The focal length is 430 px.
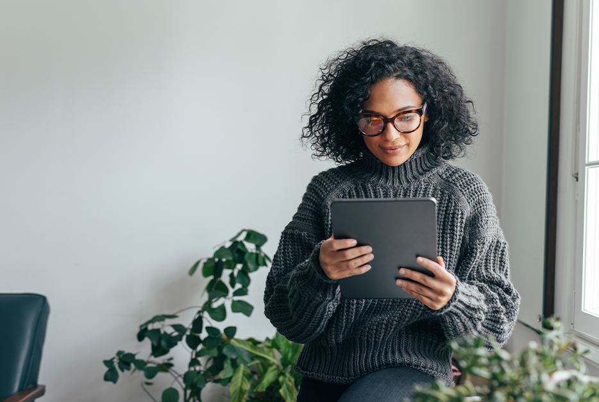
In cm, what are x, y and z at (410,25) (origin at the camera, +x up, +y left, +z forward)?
(79, -50, 195)

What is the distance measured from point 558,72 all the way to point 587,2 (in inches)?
8.7

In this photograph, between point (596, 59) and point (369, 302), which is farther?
point (596, 59)

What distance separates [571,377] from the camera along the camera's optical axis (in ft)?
1.30

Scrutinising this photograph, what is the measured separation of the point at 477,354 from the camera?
37 cm

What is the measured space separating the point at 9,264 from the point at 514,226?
220 cm

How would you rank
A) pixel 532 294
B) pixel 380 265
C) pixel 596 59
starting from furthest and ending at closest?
pixel 532 294, pixel 596 59, pixel 380 265

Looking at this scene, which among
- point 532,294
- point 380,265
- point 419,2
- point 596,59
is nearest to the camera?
point 380,265

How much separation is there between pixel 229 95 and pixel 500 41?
1.23 metres

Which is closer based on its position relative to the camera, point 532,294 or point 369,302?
point 369,302

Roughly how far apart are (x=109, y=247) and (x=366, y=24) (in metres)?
1.54

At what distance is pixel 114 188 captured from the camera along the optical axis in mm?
1927

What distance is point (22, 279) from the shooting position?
1.91 metres

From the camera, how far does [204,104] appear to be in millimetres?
1947

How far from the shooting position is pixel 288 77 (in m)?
1.97

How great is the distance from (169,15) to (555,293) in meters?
1.92

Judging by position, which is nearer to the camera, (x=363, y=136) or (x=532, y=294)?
(x=363, y=136)

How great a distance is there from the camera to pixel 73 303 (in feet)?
6.33

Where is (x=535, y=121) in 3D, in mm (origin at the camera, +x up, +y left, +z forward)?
(303, -902, 1647)

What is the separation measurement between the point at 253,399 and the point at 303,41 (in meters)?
1.57

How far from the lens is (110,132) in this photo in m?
1.92

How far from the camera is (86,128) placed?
75.2 inches

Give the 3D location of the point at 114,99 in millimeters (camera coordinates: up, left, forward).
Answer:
(453, 823, 1920)
